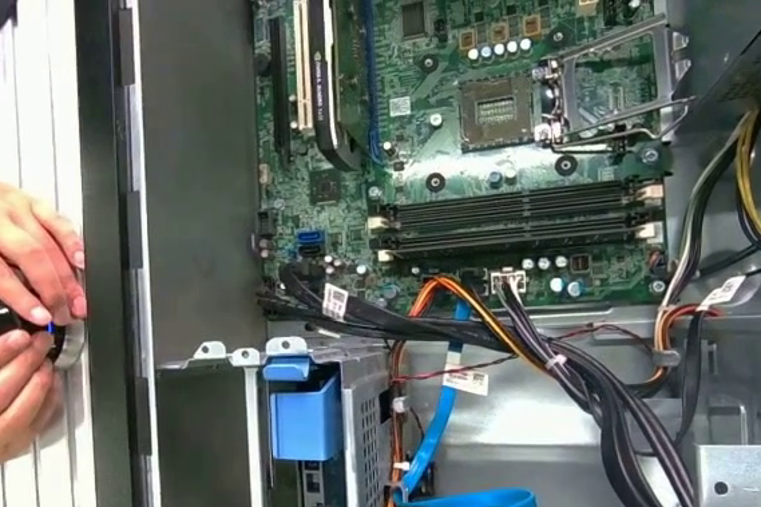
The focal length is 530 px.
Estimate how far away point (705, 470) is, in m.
0.160
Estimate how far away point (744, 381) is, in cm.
20.2
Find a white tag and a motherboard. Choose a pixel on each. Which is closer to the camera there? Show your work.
White tag: at (721, 294), depth ≈ 21.9 cm
Motherboard: at (463, 139), depth ≈ 32.4 cm
Comparison: 21.9 < 32.4
Closer: white tag
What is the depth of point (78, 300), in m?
0.421
